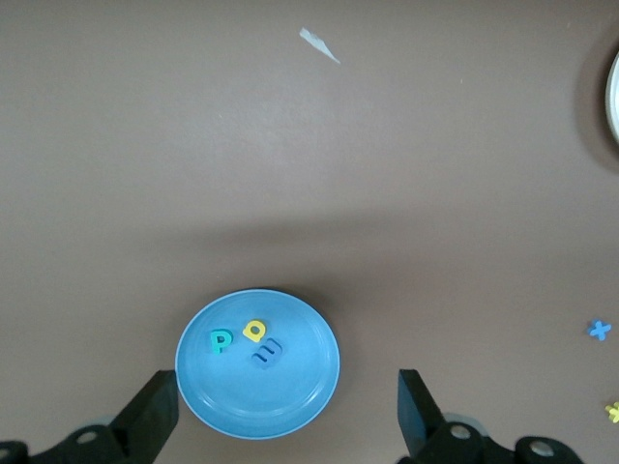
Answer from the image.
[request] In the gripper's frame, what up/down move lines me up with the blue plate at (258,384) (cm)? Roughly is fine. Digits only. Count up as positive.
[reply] -15
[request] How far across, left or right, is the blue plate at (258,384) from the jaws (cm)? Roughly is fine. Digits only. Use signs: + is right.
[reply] -6
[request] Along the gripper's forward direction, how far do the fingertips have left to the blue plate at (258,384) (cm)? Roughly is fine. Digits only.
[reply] 30
